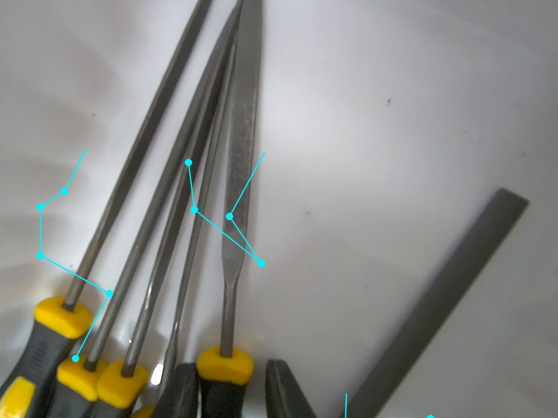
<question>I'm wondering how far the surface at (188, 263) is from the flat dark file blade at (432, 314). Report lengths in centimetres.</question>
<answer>7.4 centimetres</answer>
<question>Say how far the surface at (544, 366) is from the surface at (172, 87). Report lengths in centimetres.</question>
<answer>13.3 centimetres</answer>
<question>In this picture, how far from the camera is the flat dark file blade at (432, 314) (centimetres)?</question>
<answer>9.5 centimetres</answer>
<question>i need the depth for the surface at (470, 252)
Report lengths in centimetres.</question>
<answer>9.4 centimetres</answer>
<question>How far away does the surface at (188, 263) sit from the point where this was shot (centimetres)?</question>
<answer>9.4 centimetres</answer>
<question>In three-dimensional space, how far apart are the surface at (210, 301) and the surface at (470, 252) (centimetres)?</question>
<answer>7.8 centimetres</answer>
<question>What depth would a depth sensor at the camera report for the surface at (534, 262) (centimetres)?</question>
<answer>9.5 centimetres</answer>
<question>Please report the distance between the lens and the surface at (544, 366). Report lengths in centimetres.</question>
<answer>9.6 centimetres</answer>
